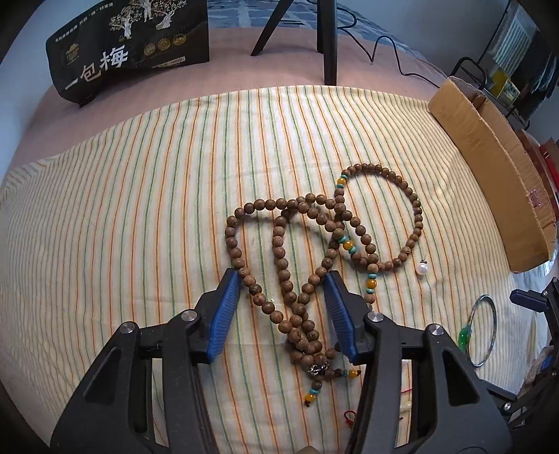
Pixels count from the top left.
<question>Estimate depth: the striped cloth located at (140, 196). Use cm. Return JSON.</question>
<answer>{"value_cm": 12.9}</answer>
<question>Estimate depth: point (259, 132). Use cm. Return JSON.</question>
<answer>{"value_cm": 16.0}</answer>
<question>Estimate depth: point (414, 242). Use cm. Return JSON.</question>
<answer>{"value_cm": 13.2}</answer>
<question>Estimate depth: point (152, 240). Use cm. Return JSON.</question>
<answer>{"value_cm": 11.8}</answer>
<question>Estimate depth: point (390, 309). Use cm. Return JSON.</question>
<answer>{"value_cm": 11.5}</answer>
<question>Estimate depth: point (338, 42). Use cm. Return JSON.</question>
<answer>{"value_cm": 29.0}</answer>
